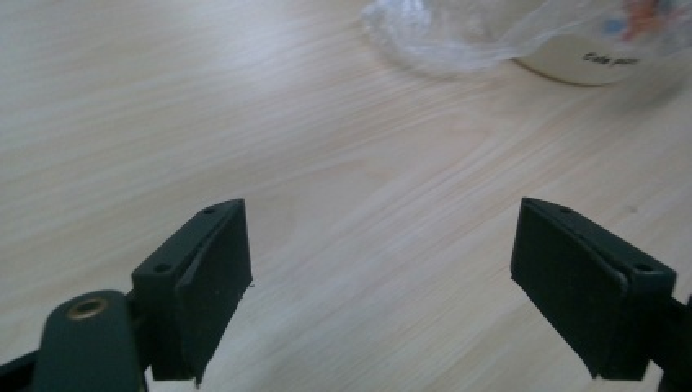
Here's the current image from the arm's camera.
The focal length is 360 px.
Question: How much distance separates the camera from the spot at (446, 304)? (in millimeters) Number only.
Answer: 168

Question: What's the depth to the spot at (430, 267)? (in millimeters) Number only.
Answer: 177

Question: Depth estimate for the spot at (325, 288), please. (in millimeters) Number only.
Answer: 167

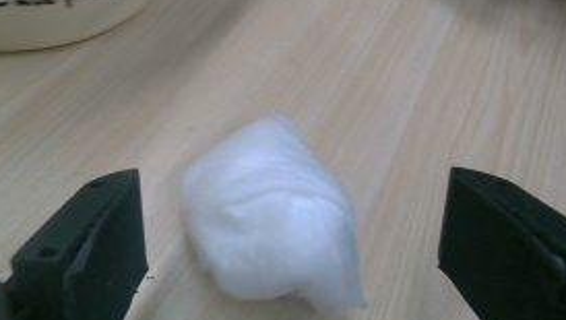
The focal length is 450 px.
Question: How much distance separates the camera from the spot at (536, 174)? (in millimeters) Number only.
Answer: 192

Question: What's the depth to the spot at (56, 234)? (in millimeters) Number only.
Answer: 69

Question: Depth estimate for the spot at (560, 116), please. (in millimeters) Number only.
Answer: 219

